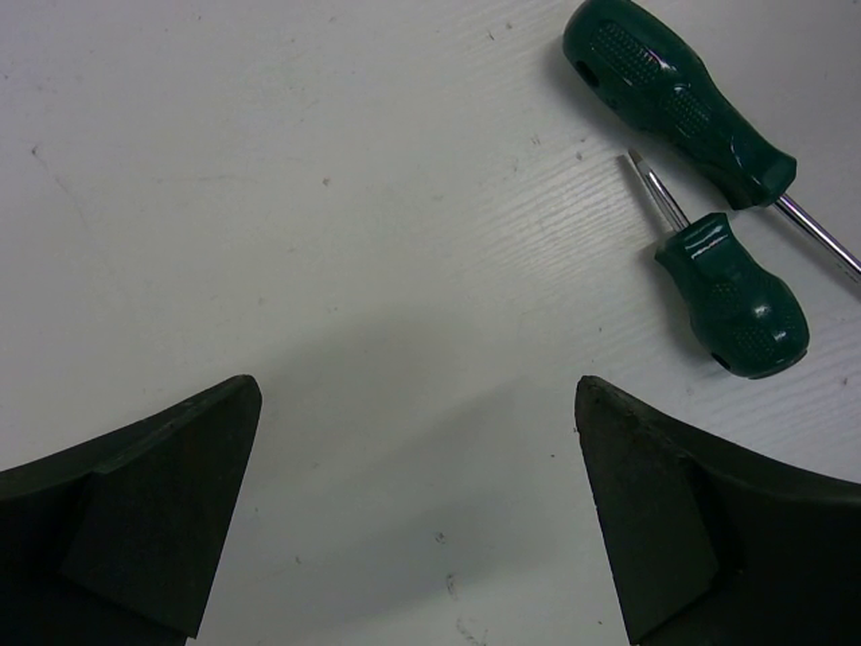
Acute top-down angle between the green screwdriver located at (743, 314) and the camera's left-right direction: 57 deg
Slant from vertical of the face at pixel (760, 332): 77 deg
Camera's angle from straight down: 4 deg
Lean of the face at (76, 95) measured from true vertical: 90 deg
